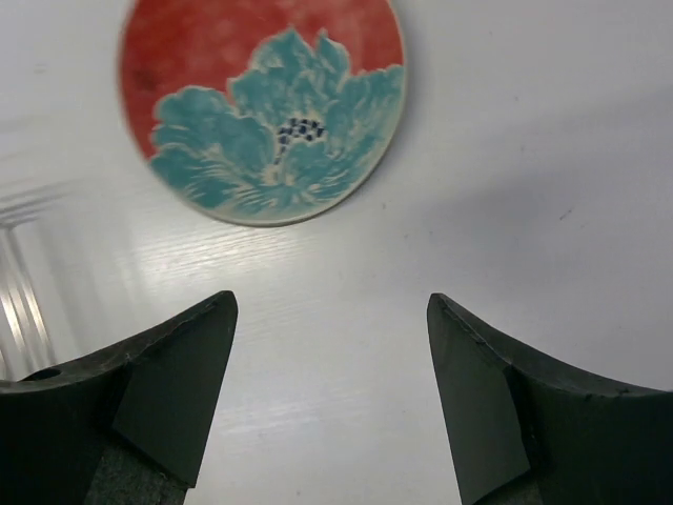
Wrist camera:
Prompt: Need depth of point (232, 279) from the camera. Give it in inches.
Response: The depth is 13.9 inches.

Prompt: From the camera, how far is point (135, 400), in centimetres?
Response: Roughly 8.1 centimetres from the viewpoint.

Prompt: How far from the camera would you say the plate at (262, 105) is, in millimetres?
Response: Roughly 314 millimetres from the viewpoint.

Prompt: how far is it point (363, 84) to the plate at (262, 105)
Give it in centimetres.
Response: 7.8 centimetres

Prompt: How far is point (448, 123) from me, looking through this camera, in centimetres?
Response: Somewhere near 33.2 centimetres.

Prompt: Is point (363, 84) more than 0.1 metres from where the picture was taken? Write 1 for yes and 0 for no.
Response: 1

